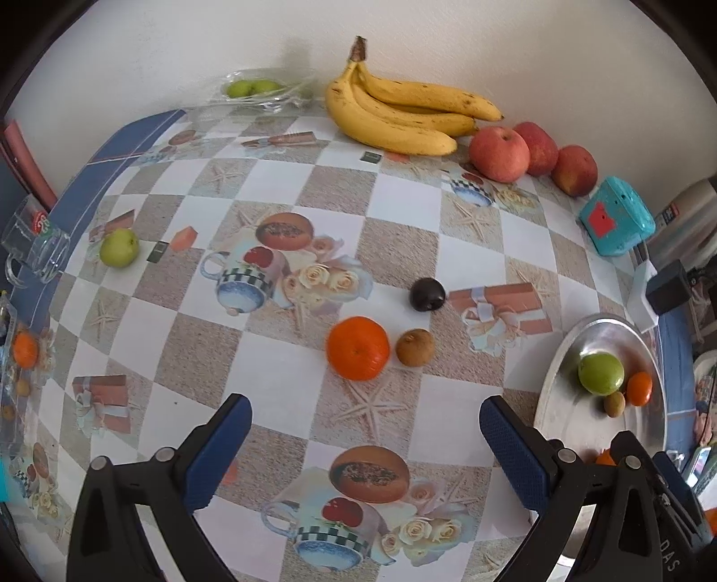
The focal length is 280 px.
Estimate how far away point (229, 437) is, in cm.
8.2
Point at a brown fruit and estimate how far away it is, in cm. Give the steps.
Pixel: (414, 346)
Edge pixels: (395, 347), (434, 347)
Size in pixels = 434 - 395 = 39 px
Physical size ≈ 2.5 cm
Distance = focal length · physical size / size in pixels = 280 · 2.5 / 39 = 17.9 cm
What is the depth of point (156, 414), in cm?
15.8
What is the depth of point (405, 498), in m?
0.153
